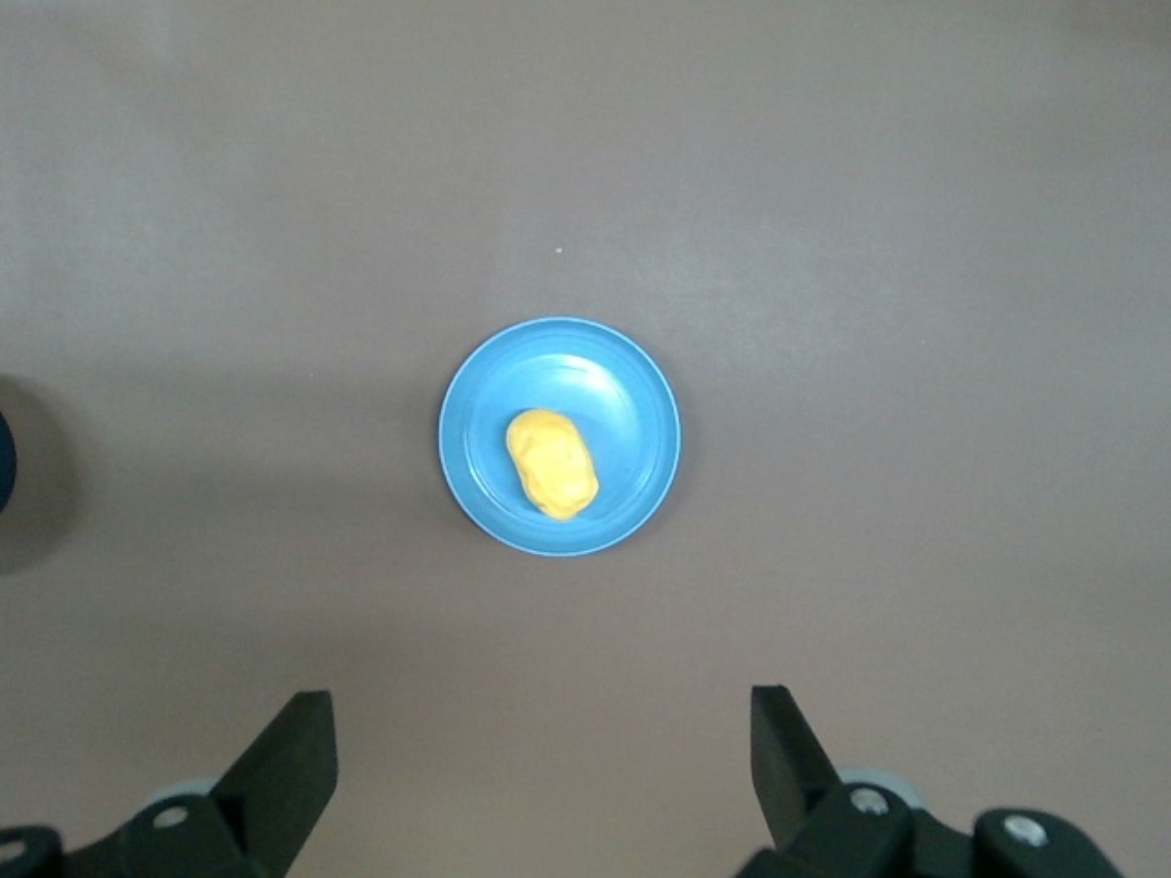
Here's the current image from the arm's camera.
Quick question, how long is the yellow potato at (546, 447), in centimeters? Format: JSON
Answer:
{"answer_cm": 9.0}
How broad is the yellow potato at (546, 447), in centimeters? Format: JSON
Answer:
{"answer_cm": 5.6}
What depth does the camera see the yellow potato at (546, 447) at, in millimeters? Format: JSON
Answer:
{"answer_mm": 552}
